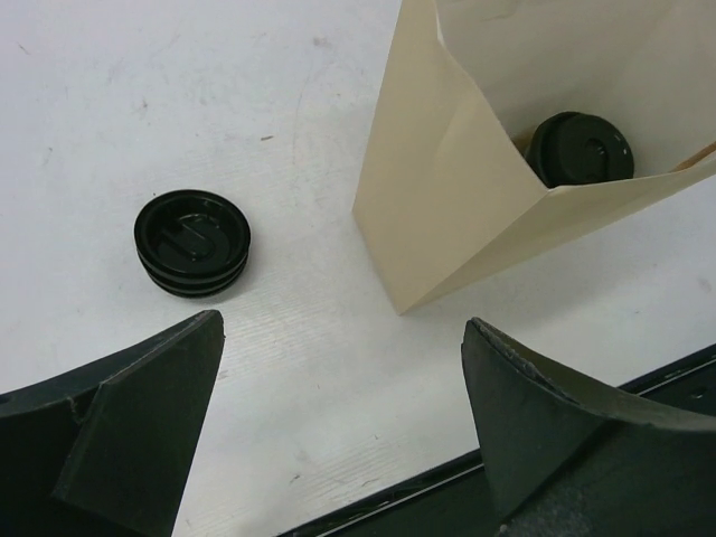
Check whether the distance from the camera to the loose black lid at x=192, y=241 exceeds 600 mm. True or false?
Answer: false
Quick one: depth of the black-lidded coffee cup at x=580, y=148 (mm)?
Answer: 330 mm
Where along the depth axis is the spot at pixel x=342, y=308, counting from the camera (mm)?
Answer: 408 mm
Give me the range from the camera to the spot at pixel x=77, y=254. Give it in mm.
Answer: 392 mm
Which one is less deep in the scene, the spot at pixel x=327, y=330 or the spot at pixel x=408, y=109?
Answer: the spot at pixel x=408, y=109
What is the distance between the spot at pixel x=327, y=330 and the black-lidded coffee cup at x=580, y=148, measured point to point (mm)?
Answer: 255 mm
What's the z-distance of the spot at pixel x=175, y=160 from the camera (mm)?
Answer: 424 mm
